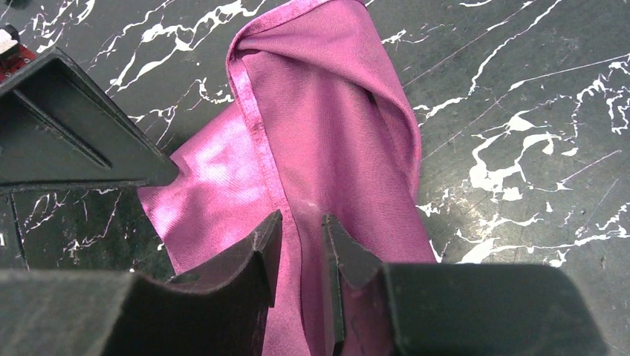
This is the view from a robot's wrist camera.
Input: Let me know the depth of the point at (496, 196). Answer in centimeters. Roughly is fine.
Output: 15 centimeters.
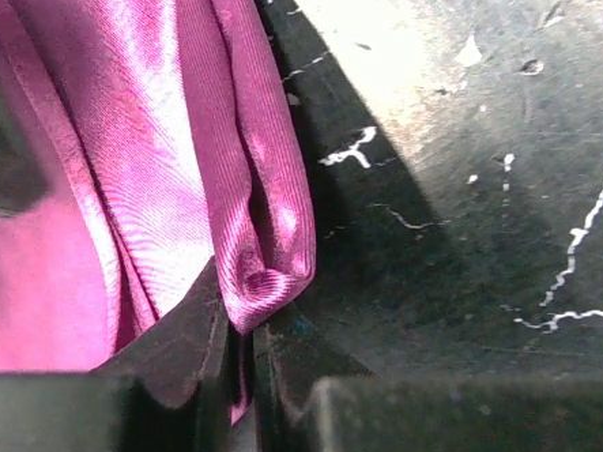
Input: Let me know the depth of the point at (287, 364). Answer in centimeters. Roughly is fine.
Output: 8 centimeters.
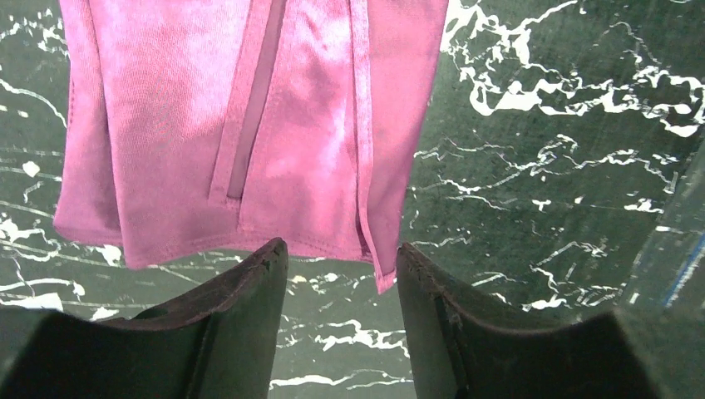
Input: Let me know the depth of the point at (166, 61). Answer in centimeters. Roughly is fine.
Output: 16 centimeters.
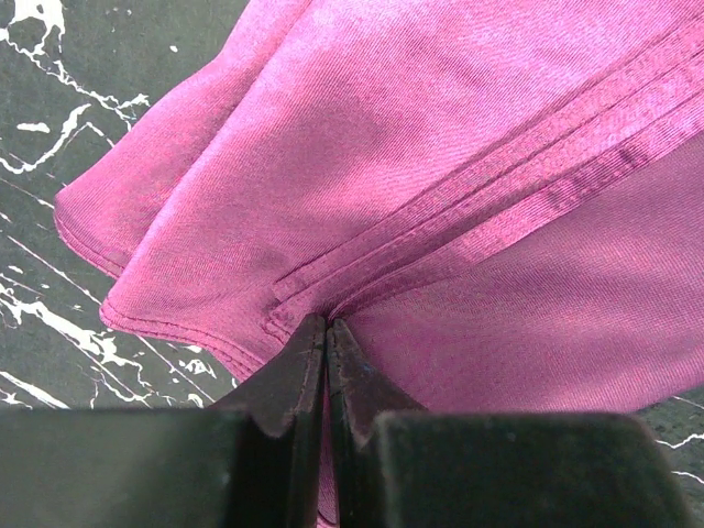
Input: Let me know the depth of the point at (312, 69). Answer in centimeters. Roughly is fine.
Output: 12 centimeters.
